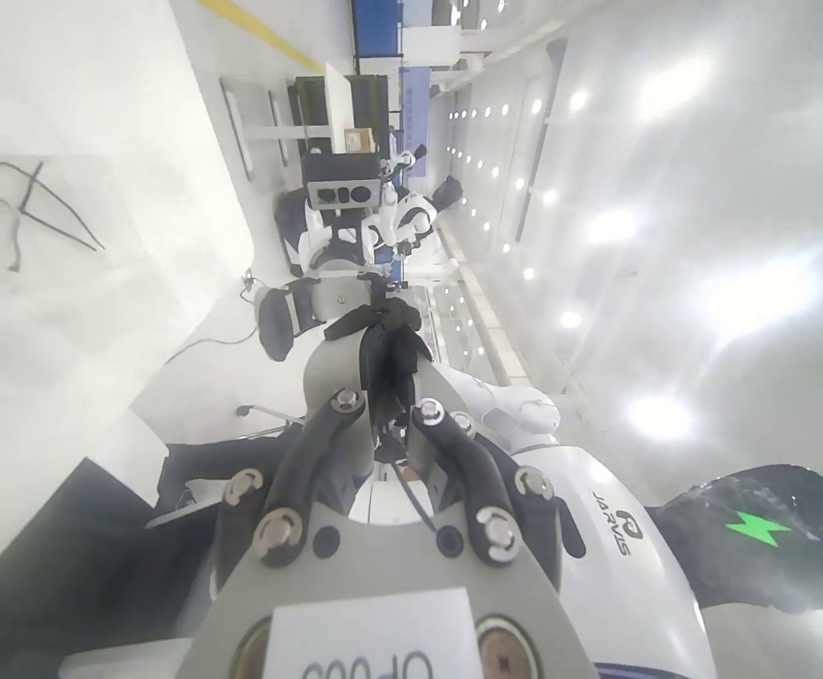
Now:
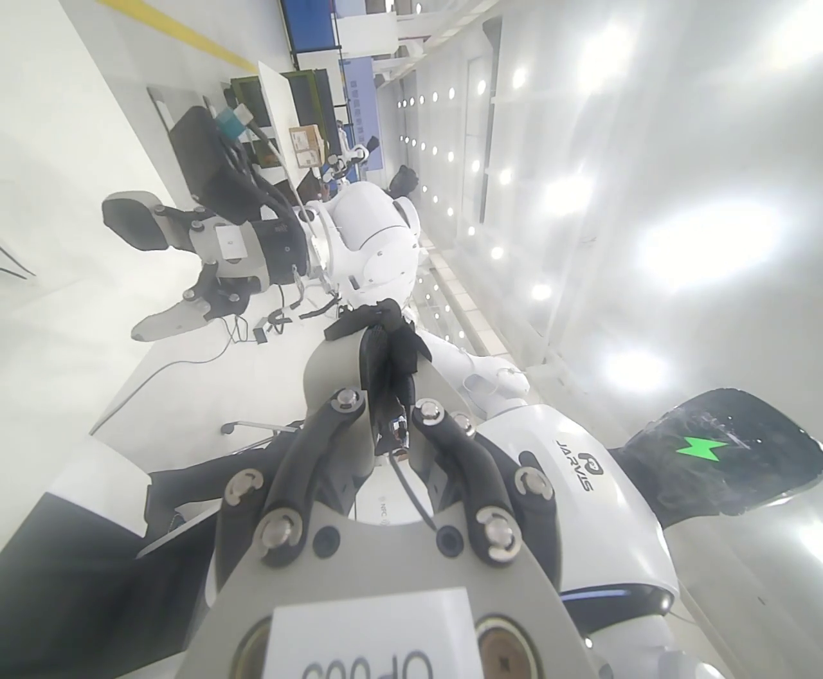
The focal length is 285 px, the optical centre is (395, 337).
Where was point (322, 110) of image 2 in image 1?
[378, 114]
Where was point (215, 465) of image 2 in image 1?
[227, 447]
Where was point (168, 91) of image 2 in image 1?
[237, 83]
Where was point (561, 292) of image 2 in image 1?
[592, 322]
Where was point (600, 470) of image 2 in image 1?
[640, 534]
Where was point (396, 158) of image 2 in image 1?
[440, 168]
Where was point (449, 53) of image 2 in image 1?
[508, 70]
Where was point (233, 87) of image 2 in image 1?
[297, 85]
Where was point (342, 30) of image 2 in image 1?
[406, 39]
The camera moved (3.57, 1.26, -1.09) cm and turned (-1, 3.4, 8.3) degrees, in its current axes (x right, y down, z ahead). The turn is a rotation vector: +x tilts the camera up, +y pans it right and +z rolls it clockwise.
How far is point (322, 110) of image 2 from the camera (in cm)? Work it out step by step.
In image 1: (378, 114)
Lens distortion: small
Without the rotation = (378, 114) rotated by (1, -3.4, -8.3) degrees = (327, 110)
Parallax in x = 327 - 322 = 5 px, too small to triangulate
Depth ~ 245.2 cm
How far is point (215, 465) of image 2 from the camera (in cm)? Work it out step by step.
In image 1: (227, 447)
Lens distortion: small
Without the rotation = (227, 447) rotated by (1, -3.4, -8.3) degrees = (223, 470)
Parallax in x = 223 - 215 = 8 px, too small to triangulate
Depth ~ 101.1 cm
